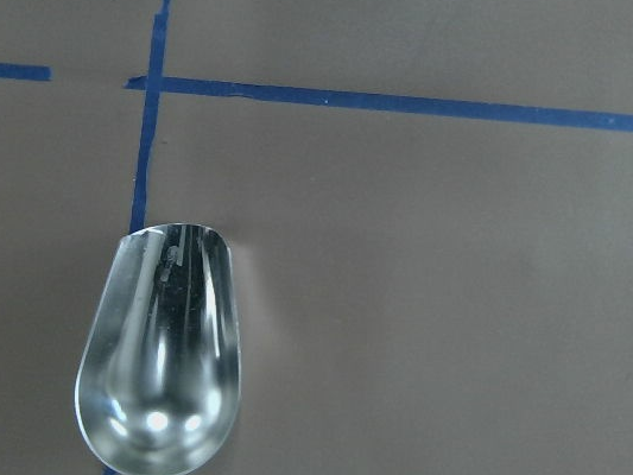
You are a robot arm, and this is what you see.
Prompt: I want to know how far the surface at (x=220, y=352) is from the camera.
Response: 33.8 cm

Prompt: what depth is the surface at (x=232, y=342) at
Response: 34.5 cm

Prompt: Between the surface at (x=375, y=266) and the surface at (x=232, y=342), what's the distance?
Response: 10.2 cm

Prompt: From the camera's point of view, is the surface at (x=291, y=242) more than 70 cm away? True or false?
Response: false

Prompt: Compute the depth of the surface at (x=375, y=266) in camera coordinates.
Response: 34.5 cm

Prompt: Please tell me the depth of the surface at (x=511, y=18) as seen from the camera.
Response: 34.0 cm

